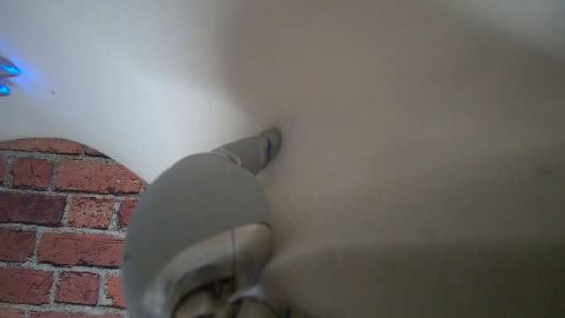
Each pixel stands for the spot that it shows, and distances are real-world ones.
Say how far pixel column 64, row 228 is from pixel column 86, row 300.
5.5 inches

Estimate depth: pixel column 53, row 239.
15.6 inches

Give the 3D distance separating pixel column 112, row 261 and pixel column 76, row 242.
3.3 inches

